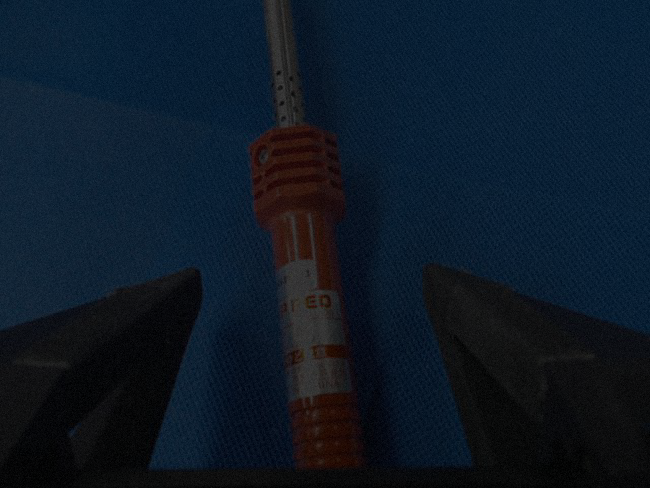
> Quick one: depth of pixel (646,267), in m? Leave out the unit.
0.174
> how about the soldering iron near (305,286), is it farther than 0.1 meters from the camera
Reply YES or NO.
YES
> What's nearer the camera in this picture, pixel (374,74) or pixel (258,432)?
pixel (258,432)
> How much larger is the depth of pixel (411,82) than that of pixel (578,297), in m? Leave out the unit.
0.034
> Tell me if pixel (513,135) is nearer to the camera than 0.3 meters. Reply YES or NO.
YES
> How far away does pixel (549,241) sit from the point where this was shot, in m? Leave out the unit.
0.179
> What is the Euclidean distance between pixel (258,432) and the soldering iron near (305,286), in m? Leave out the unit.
0.041
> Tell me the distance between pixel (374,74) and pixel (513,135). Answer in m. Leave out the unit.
0.047
